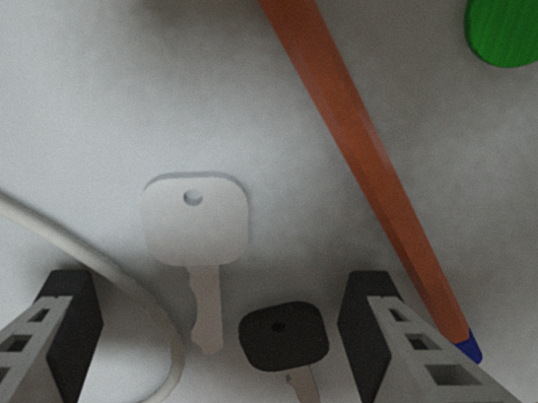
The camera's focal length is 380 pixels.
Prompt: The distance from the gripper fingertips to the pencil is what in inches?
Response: About 1.9 inches.

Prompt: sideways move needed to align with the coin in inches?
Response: Roughly 1.9 inches right.

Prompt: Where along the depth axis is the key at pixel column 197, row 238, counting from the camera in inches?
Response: 3.3 inches or so.

